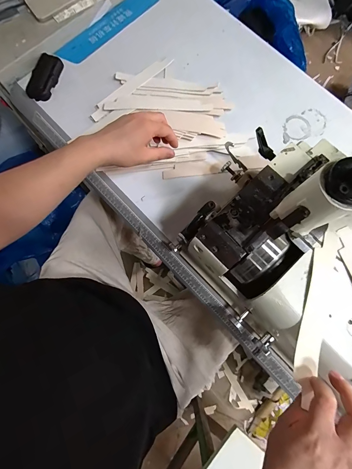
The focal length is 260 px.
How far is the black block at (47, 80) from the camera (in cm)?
58.2
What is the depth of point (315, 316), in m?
0.342
